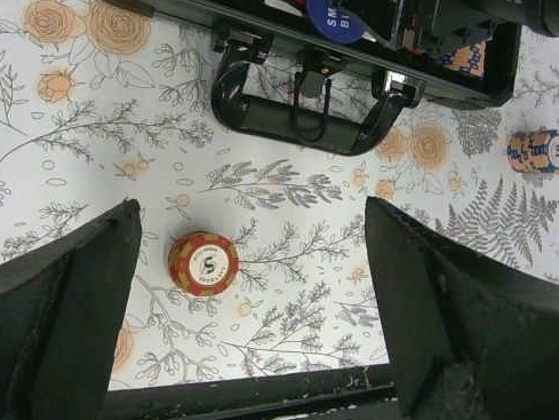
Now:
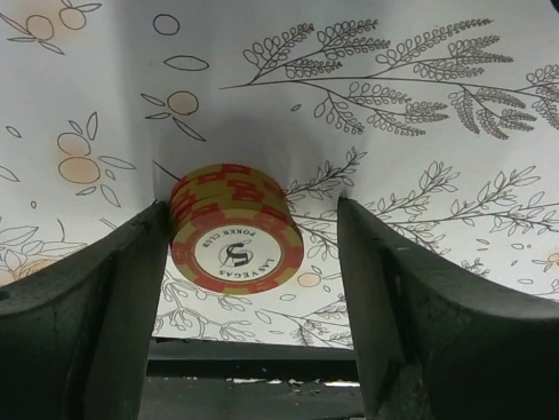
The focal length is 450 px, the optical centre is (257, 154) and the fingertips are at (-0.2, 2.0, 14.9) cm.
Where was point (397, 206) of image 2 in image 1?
[277, 249]
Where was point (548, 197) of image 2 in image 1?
[336, 236]
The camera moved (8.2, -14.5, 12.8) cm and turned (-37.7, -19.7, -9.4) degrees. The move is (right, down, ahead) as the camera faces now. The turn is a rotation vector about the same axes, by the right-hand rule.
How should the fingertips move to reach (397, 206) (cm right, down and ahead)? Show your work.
In image 1: (277, 249)
Lens distortion: small
With the camera's turn undone = (277, 249) rotated by (37.7, 19.7, 9.4) degrees = (465, -52)
Disparity in y = -52 - 206 = -258 px
Pixels from centre = -52 - 154 = -206 px
Depth = (focal length * move down - pixels from centre * move ahead) / disparity = (450 * (-14.5) - (-206) * 12.8) / (-258) = (-6525 - (-2636.8)) / (-258) = -3888.2 / (-258) = 15.1 cm
Right of the camera = (x - centre x) * depth / focal length = (397 - 257) * 15.1 / 450 = 4.7 cm
Down from the camera = (y - centre y) * depth / focal length = (206 - 154) * 15.1 / 450 = 1.7 cm
From the fingertips = (right, down, depth) - fingertips = (4.7, 1.7, 15.1) - (-0.2, 2.0, 14.9) = (4.9, -0.3, 0.2) cm
If I closed now, would that point be between the fingertips? maybe
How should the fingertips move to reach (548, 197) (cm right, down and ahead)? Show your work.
In image 1: (336, 236)
Lens distortion: small
With the camera's turn undone = (336, 236) rotated by (37.7, 19.7, 9.4) degrees = (547, -60)
Disparity in y = -60 - 197 = -257 px
Pixels from centre = -60 - 154 = -214 px
Depth = (focal length * move down - pixels from centre * move ahead) / disparity = (450 * (-14.5) - (-214) * 12.8) / (-257) = (-6525 - (-2739.2)) / (-257) = -3785.8 / (-257) = 14.7 cm
Right of the camera = (x - centre x) * depth / focal length = (548 - 257) * 14.7 / 450 = 9.5 cm
Down from the camera = (y - centre y) * depth / focal length = (197 - 154) * 14.7 / 450 = 1.4 cm
From the fingertips = (right, down, depth) - fingertips = (9.5, 1.4, 14.7) - (-0.2, 2.0, 14.9) = (9.7, -0.6, -0.2) cm
If I closed now, would that point be between the fingertips? no
